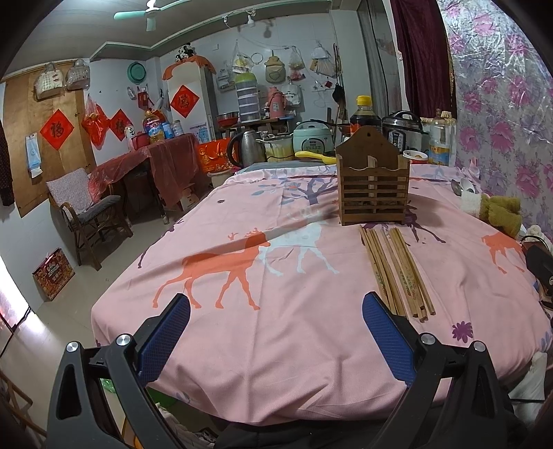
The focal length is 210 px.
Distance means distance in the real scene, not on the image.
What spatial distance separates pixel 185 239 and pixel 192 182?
6.083 feet

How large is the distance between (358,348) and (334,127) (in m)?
1.078

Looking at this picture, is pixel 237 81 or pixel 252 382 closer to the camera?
pixel 252 382

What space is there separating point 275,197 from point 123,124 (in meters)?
2.697

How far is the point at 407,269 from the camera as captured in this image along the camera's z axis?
0.284 m

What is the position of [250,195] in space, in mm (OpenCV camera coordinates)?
(-83, -121, 632)

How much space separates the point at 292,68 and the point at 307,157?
6.291ft

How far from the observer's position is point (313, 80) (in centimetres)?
202.7

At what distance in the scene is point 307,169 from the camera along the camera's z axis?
2.438 feet

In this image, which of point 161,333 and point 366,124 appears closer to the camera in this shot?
point 161,333

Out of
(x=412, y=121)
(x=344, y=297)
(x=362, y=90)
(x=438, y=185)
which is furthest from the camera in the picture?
(x=362, y=90)

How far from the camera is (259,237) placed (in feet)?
1.325

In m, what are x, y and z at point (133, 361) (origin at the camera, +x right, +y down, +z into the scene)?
(-0.055, 0.048, 0.056)

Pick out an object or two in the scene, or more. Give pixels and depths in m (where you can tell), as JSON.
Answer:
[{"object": "kettle", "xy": [249, 145], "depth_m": 1.093}, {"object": "chair", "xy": [83, 211]}, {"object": "pink deer-print tablecloth", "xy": [277, 328], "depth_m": 0.238}, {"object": "slatted wooden utensil holder", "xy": [373, 187], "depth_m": 0.377}]

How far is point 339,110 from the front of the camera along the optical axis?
2113 millimetres

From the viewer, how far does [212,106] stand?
2235 mm

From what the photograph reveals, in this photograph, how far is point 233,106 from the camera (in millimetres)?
2320

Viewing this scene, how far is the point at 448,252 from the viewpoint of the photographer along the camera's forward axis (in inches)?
11.44
